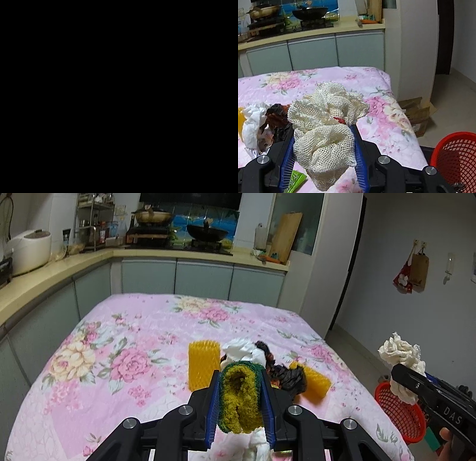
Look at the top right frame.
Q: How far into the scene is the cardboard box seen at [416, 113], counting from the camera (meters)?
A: The z-distance from the camera to the cardboard box seen at [416, 113] is 1.070 m.
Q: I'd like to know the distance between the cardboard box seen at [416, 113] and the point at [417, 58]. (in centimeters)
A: Going straight from the cardboard box seen at [416, 113] to the point at [417, 58] covers 37.2 cm.
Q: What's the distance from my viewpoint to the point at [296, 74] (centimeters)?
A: The point at [296, 74] sits 55.4 cm from the camera.
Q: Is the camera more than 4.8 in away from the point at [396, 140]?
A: Yes
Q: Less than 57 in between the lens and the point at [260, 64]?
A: Yes
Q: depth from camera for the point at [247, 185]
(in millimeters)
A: The point at [247, 185] sits 49 mm from the camera.
